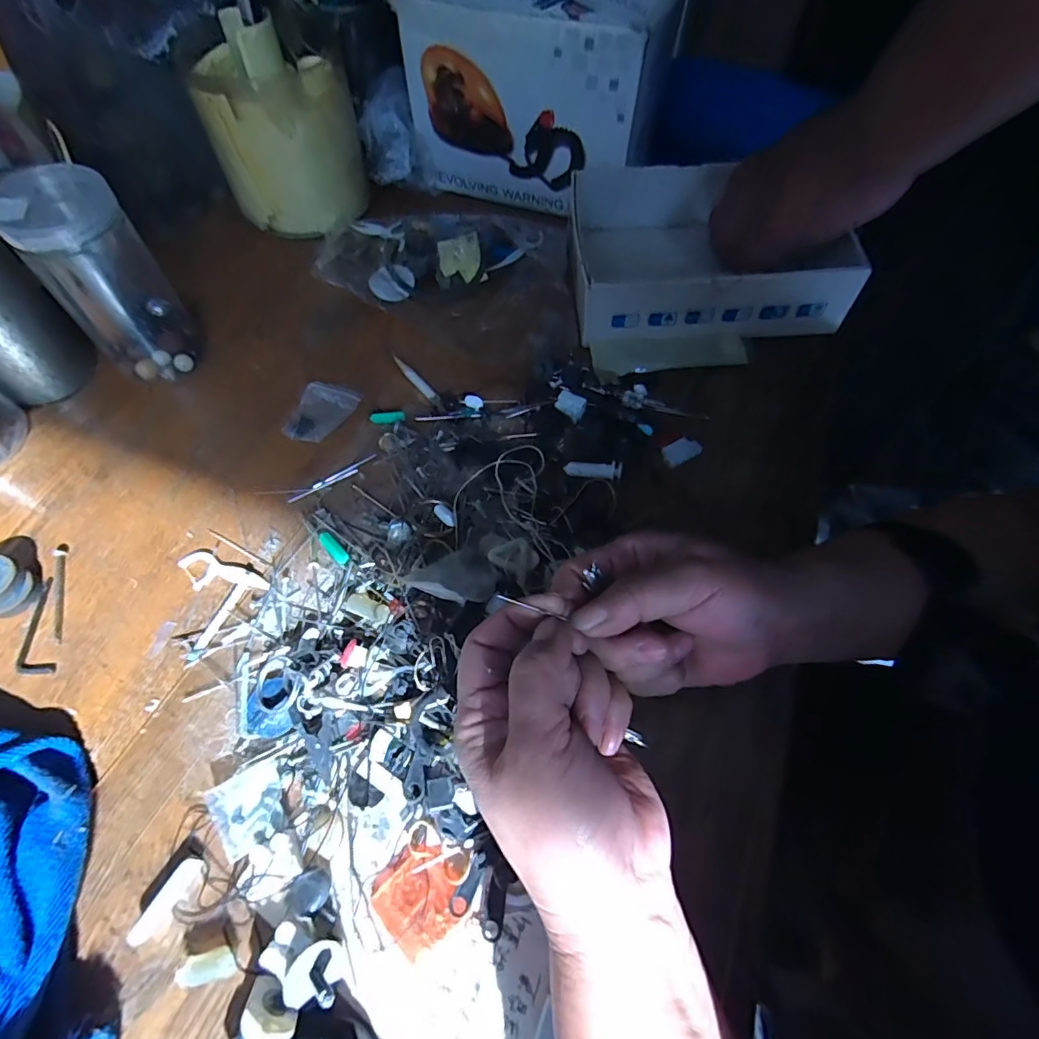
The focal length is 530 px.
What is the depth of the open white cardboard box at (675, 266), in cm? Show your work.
Opposite edges: (571, 265), (864, 251)
Physical size ≈ 24.1 cm
Size in pixels = √((864 − 571)² + (265 − 251)²) = 293 px
Distance = focal length × physical size ÷ size in pixels = 530 × 24.1 ÷ 293 = 43.6 cm
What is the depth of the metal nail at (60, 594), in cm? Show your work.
Opposite edges: (60, 544), (60, 643)
Physical size ≈ 5.9 cm
Size in pixels = 643 − 544 = 99 px
Distance = focal length × physical size ÷ size in pixels = 530 × 5.9 ÷ 99 = 31.6 cm
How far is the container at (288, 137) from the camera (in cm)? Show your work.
Opposite edges: (226, 8), (323, 236)
Physical size ≈ 21.3 cm
Size in pixels = √((323 − 226)² + (236 − 8)²) = 248 px
Distance = focal length × physical size ÷ size in pixels = 530 × 21.3 ÷ 248 = 45.5 cm
